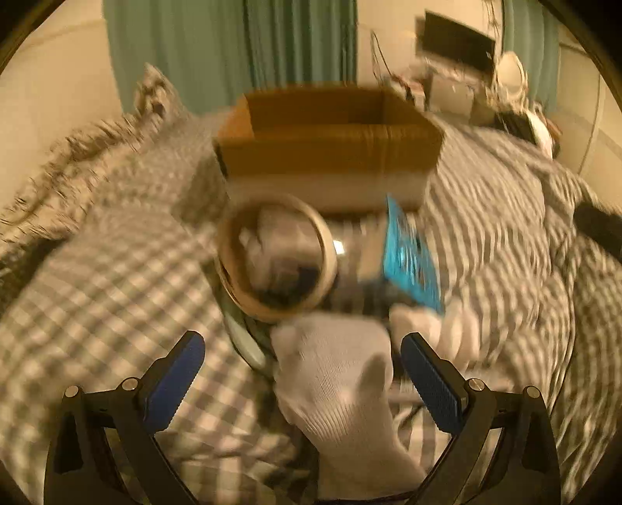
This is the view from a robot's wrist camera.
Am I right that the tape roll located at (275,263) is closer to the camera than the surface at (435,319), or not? no
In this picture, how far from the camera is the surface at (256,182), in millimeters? around 208 millimeters
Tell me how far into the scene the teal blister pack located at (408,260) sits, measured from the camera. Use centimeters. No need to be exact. around 15 centimeters
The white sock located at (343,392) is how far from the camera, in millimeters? around 103 millimeters
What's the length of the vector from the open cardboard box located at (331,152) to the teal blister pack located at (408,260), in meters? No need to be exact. around 0.11 meters
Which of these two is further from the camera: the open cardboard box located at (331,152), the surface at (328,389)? the open cardboard box located at (331,152)
